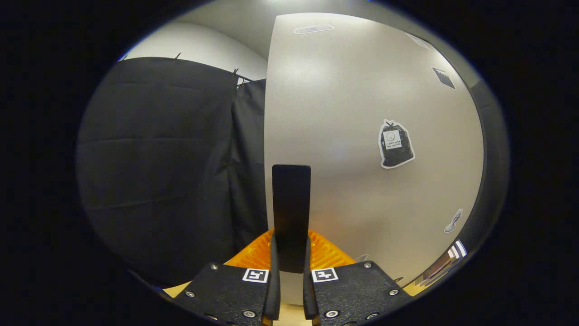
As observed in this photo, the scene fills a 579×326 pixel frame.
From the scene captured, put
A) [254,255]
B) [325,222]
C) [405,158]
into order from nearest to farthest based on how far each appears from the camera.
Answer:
1. [254,255]
2. [405,158]
3. [325,222]

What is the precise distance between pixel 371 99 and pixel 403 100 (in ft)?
0.14

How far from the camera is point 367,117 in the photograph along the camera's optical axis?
12.7cm

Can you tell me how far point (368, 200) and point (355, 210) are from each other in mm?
19

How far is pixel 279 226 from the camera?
0.12m

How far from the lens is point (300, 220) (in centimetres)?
11.5

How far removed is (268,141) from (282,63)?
134 millimetres

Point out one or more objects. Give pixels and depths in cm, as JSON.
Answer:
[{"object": "door", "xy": [362, 135], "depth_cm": 13.2}, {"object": "flat black handle", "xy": [291, 208], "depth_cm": 11.4}]

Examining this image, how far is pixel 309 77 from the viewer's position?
0.470 feet

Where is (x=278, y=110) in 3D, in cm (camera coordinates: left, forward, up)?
(1.4, 16.1, 7.6)

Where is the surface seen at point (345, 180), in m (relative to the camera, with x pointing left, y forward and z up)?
(-0.058, 0.142, -0.016)

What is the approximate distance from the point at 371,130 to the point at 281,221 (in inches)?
5.24

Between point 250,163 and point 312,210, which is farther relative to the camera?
point 250,163

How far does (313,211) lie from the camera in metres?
0.16

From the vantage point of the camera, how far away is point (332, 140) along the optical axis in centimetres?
14.3

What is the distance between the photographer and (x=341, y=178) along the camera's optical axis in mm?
144

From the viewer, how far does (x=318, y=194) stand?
0.504ft

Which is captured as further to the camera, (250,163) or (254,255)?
(250,163)
